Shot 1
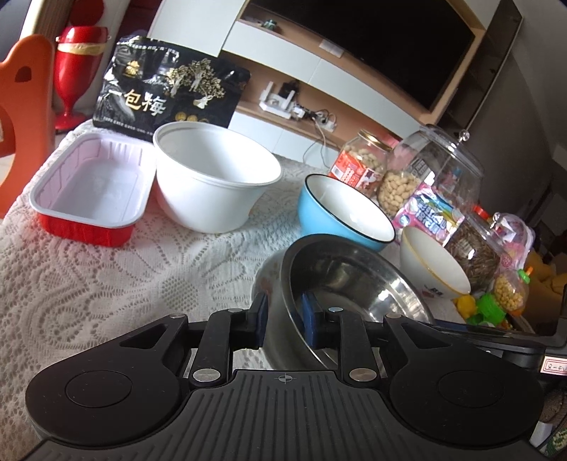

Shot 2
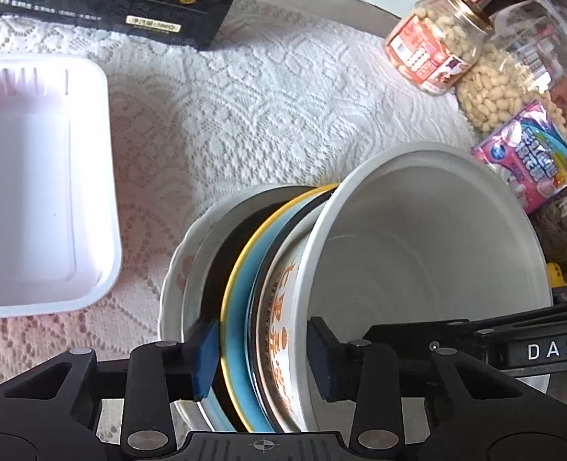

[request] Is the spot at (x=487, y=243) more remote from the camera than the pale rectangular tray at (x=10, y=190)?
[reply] No
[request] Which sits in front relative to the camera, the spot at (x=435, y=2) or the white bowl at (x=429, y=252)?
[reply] It looks like the white bowl at (x=429, y=252) is nearer.
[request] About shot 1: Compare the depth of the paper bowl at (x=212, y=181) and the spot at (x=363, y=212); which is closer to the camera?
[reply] Going with the paper bowl at (x=212, y=181).
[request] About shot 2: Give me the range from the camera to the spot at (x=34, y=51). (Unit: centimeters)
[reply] The camera is 24.7 cm from the spot at (x=34, y=51).
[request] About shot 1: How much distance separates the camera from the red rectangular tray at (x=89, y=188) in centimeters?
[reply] Approximately 23.8 cm.
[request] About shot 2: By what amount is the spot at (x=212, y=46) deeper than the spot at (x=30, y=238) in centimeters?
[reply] Roughly 14.9 cm.
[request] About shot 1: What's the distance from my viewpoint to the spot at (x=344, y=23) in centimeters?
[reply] Its depth is about 131.5 cm.
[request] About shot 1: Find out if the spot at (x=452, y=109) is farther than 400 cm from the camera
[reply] No
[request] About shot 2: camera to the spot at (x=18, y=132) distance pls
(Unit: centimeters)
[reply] Approximately 21.5 cm.
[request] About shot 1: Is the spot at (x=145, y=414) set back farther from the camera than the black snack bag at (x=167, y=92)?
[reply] No
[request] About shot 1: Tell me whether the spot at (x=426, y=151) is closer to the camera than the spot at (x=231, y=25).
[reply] Yes
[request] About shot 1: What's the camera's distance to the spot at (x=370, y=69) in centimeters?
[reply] It's about 163.3 cm away.
